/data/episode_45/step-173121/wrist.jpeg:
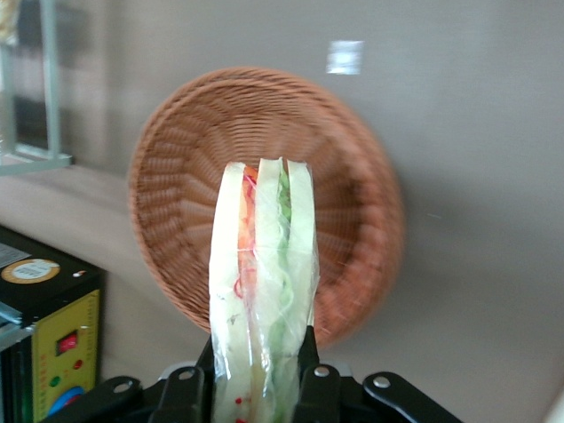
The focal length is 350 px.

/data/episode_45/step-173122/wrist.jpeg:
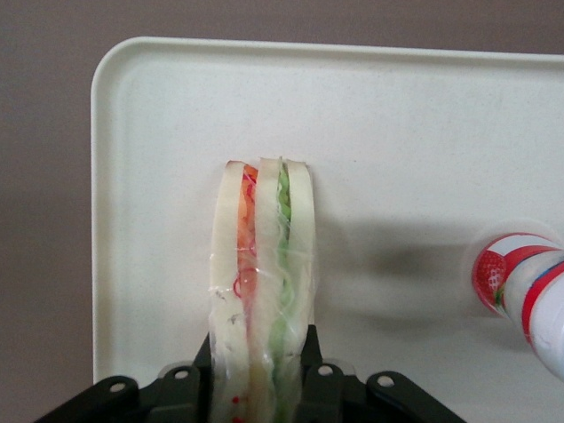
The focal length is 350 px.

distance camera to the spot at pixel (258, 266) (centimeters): 14.1
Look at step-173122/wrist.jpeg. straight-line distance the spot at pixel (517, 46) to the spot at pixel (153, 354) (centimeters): 27.8
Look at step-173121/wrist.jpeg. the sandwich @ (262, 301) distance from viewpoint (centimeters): 15.2
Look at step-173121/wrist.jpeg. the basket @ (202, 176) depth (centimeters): 38.9
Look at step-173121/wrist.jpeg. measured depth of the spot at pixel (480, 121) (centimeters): 29.8
